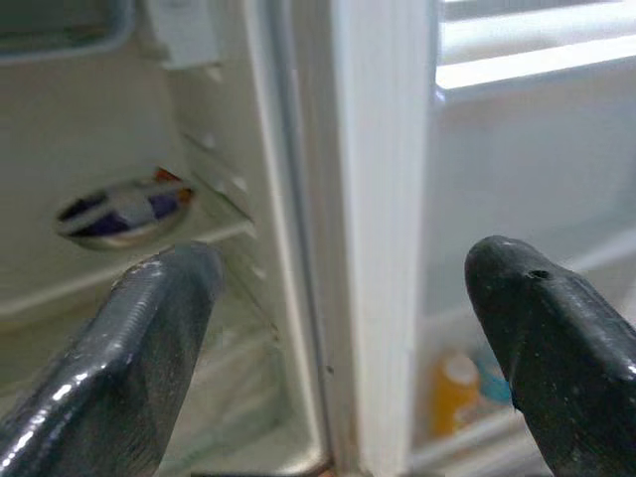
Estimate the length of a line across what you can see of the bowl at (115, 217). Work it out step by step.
Physical span ≈ 15.0 cm
Edges: (65, 237), (195, 188)
Span in pixels = √((195 - 65)² + (237 - 188)²) = 139 px
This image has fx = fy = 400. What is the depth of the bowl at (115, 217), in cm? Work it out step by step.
Depth = focal length × physical span / span in pixels = 400 × 15.0 / 139 = 43.2 cm
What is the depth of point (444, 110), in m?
0.296
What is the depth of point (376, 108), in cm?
25.7
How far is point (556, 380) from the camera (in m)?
0.068
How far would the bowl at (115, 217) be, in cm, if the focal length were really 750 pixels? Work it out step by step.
Depth = focal length × physical span / span in pixels = 750 × 15.0 / 139 = 80.9 cm
